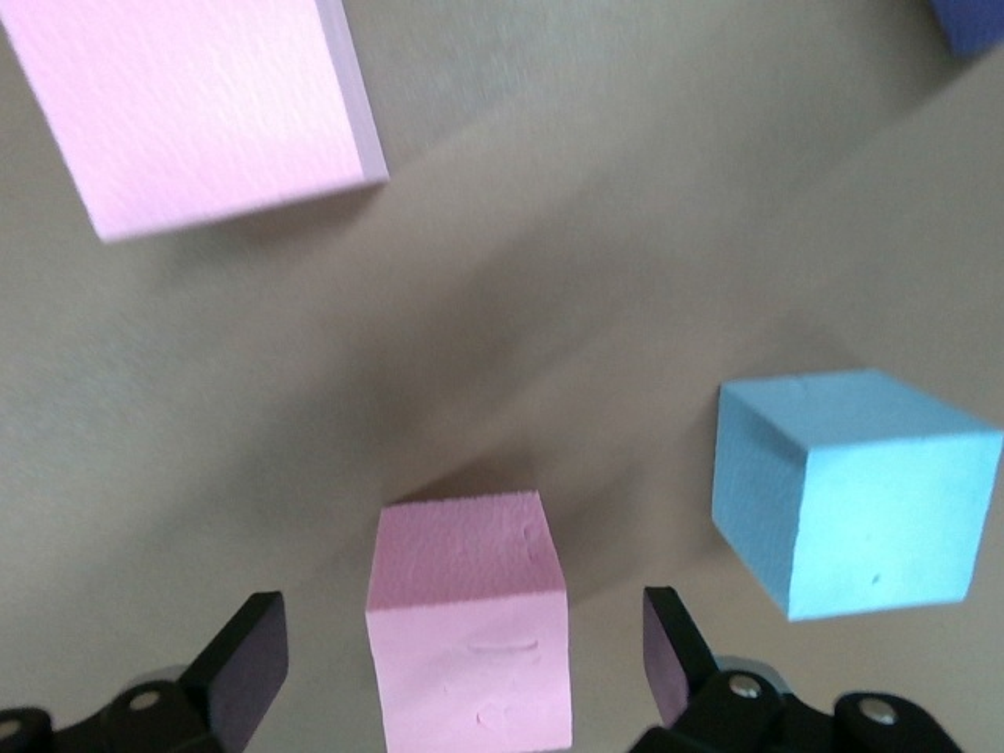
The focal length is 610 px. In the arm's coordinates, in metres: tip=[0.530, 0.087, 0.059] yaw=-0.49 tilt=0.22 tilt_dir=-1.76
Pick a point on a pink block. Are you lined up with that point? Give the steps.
Pink block: pixel (468, 603)
Going straight down, the gripper lands at: (462, 483)
Gap right in the image: about 0.001 m
Gap up in the image: about -0.008 m
Image right, in the arm's axes = (cos(yaw), sin(yaw)) = (cos(-0.49), sin(-0.49)) = (0.882, -0.471)
Image up, in the arm's axes = (-sin(yaw), cos(yaw)) = (0.471, 0.882)
Move = gap right * image right + gap up * image up = 0.001 * (0.882, -0.471) + (-0.008) * (0.471, 0.882) = (-0.003, -0.008) m
Goal = tip + move = (0.530, 0.087) + (-0.003, -0.008) = (0.527, 0.079) m
Distance to move = sqrt((-0.003)^2 + (-0.008)^2) = 0.009 m
Lined up (within 0.02 m)? 0.009 < 0.02, so yes
